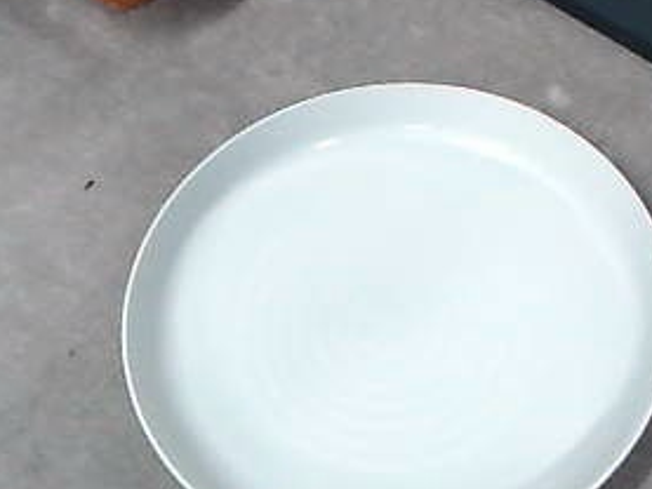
Input: Which is the more faraway one, the spot at pixel 493,22 or the spot at pixel 231,459?
Output: the spot at pixel 493,22
Input: Which is the more faraway one, the spot at pixel 422,184 or the spot at pixel 24,29?
Output: the spot at pixel 24,29
Input: Between the spot at pixel 231,459 and the spot at pixel 245,391, what's the distance? Measure in inches.
Output: 1.0 inches
Input: how far away is the spot at pixel 486,269 from the camera in this shot
Measure in inches.
Output: 15.0 inches
Input: At what distance from the camera does the spot at pixel 245,391 appear? Measure in inches.
Output: 14.5 inches
Input: Determine whether the spot at pixel 601,419 is positioned at a distance of less than 6 inches from the camera. Answer yes or no.
Output: no
